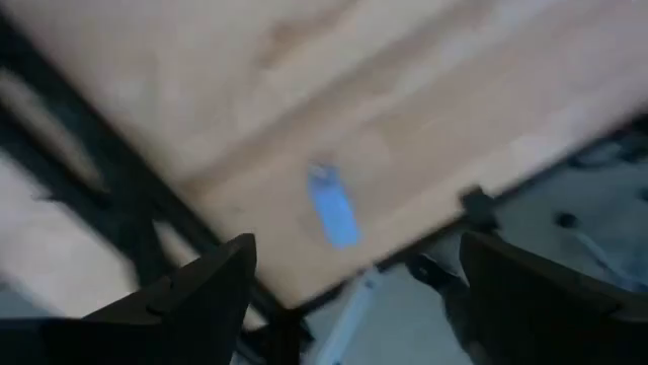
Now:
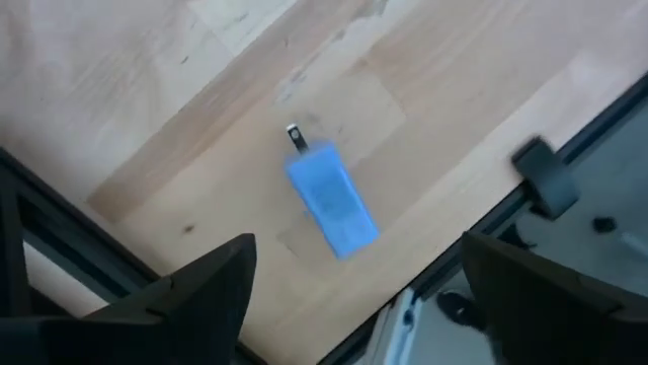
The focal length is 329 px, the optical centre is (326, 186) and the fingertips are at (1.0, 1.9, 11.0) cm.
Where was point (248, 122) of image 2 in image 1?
[288, 152]
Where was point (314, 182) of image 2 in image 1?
[322, 201]
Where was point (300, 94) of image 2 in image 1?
[325, 139]
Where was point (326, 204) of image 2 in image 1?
[329, 215]
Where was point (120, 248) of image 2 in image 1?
[196, 216]
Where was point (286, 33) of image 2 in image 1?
[323, 99]
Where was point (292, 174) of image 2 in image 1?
[310, 192]
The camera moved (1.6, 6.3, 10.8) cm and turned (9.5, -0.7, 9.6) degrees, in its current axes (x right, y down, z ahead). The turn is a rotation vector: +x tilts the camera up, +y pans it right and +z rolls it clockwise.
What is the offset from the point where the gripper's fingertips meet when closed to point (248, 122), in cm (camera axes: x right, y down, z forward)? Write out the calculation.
In image 1: (288, 152)
Lens distortion: small
Corrected for the turn = (288, 152) rotated by (-9.5, 0.7, -9.6) degrees = (292, 213)
Parallax in y = 213 − 122 = 91 px
Pixels from centre = 213 − 186 = 27 px
Depth = (focal length × move down − pixels from centre × move ahead) / parallax = (329 × 6.3 − 27 × 10.8) / 91 = (2072.7 − 291.6) / 91 = 1781.1 / 91 = 19.6 cm
Right of the camera = (x − centre x) × depth / focal length = (248 − 326) × 19.6 / 329 = -4.6 cm
Down from the camera = (y − centre y) × depth / focal length = (122 − 186) × 19.6 / 329 = -3.8 cm
Offset = (right, down, depth) − fingertips = (-4.6, -3.8, 19.6) − (1.0, 1.9, 11.0) = (-5.6, -5.7, 8.6) cm
Is that point where the fingertips would close? no
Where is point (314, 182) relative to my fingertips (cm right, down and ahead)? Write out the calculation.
In image 1: (322, 201)
Lens distortion: small
Corrected for the turn = (322, 201) rotated by (-9.5, 0.7, -9.6) degrees = (333, 256)
Parallax in y = 256 − 182 = 74 px
Pixels from centre = 256 − 186 = 70 px
Depth = (focal length × move down − pixels from centre × move ahead) / parallax = (329 × 6.3 − 70 × 10.8) / 74 = (2072.7 − 756) / 74 = 1316.7 / 74 = 17.8 cm
Right of the camera = (x − centre x) × depth / focal length = (314 − 326) × 17.8 / 329 = -0.6 cm
Down from the camera = (y − centre y) × depth / focal length = (182 − 186) × 17.8 / 329 = -0.2 cm
Offset = (right, down, depth) − fingertips = (-0.6, -0.2, 17.8) − (1.0, 1.9, 11.0) = (-1.6, -2.1, 6.8) cm
Is that point where the fingertips would close? no
